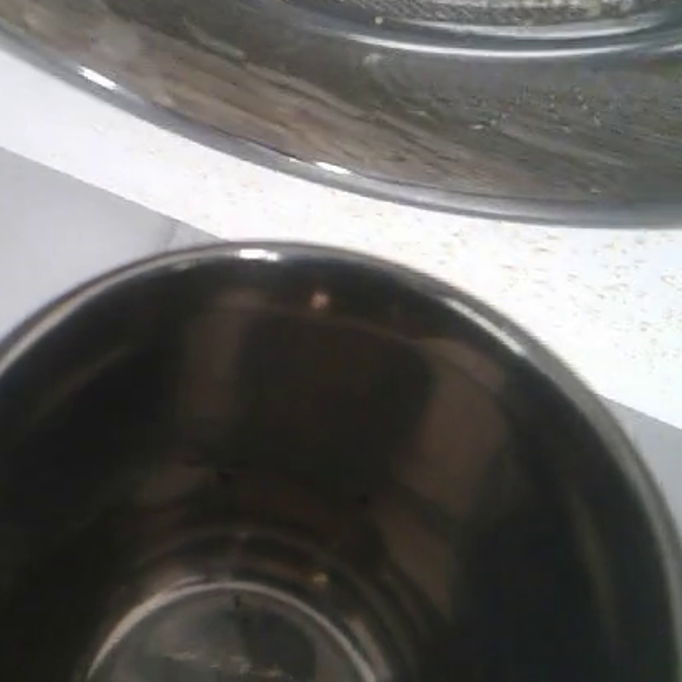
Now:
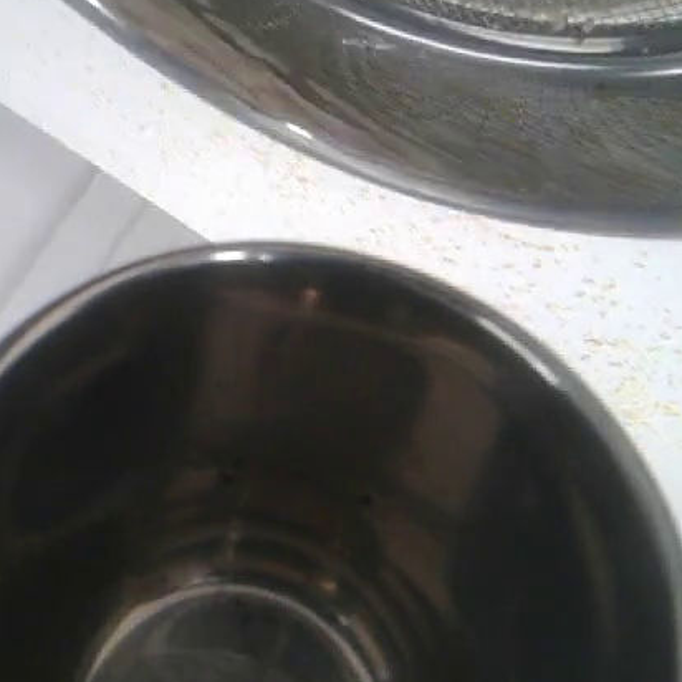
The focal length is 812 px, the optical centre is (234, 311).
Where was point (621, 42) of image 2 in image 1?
[667, 14]
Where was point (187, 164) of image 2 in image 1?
[256, 198]
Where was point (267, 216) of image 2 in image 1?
[343, 233]
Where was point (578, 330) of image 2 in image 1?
out of view
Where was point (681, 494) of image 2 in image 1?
out of view
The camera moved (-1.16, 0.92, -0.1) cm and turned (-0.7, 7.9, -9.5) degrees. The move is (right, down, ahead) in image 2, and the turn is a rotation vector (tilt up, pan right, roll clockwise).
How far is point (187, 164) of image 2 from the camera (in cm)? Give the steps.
In image 1: (256, 198)
Lens distortion: small
Without the rotation = (256, 198) rotated by (0.7, -7.9, 9.5) degrees = (163, 183)
Parallax in x = 163 - 187 = -24 px
Pixels from centre = 163 - 234 = -71 px
Depth = (focal length × move right - pixels from centre × move ahead) / parallax = (812 × (-1.16) - (-71) × (-0.1)) / (-24) = (-941.92 - 7.1) / (-24) = -949.02 / (-24) = 39.5 cm
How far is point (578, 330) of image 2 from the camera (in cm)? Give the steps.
In image 1: out of view, so can't triangulate
Depth by eye ≈ 34.1 cm
